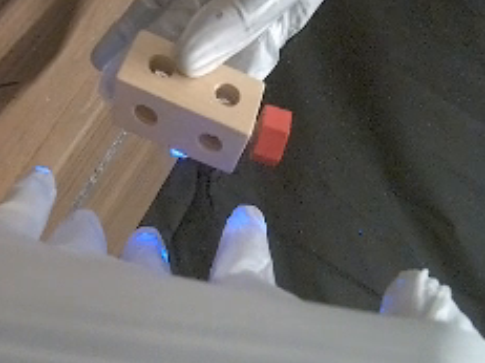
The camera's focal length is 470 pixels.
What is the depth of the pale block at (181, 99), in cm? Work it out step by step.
Real span ≈ 6.6 cm
Edge pixels: (115, 71), (254, 131)
Apparent span = √((254 - 115)² + (131 - 71)²) = 151 px
Distance = focal length · real span / apparent span = 470 · 6.6 / 151 = 20.5 cm
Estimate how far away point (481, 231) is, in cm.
76.1
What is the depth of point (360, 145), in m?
0.80
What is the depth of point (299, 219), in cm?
74.2
